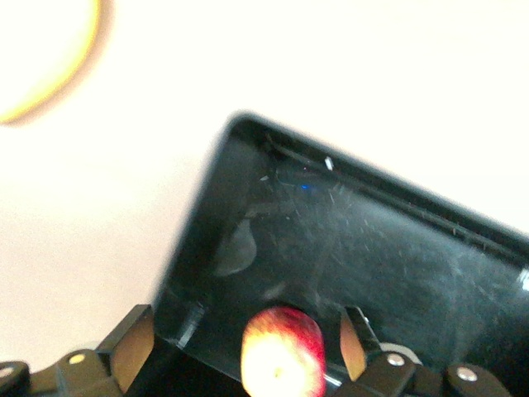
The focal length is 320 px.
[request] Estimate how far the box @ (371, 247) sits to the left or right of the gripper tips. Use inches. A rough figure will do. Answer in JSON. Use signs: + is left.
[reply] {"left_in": -4}
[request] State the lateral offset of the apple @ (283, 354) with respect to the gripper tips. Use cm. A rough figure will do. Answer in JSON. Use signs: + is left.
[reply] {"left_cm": -2}
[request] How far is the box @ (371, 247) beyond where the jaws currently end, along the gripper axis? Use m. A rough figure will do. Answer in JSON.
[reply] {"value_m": 0.12}
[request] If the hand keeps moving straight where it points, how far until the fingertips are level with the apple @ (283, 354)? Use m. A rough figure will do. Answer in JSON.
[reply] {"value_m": 0.06}
